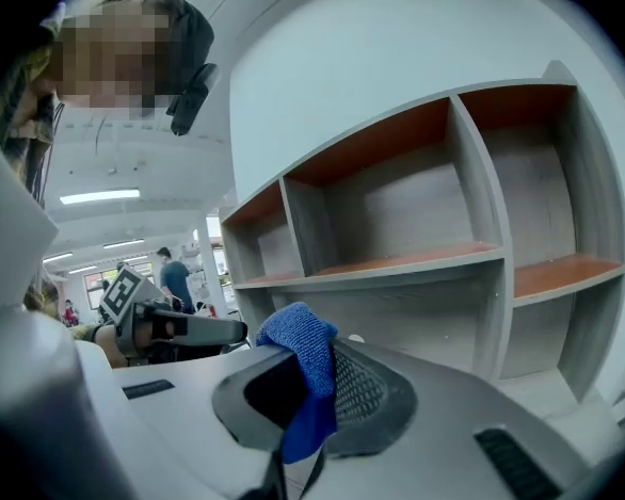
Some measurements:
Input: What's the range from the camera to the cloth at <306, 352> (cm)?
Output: 8.4 cm or so.
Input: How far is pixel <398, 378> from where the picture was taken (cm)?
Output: Its depth is about 5.2 cm.
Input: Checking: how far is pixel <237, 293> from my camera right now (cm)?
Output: The camera is 49.0 cm from pixel <237, 293>.
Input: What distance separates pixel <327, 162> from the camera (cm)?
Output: Somewhere near 28.2 cm.
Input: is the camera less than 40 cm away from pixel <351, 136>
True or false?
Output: True
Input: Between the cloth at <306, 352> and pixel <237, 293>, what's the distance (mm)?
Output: I get 479 mm.
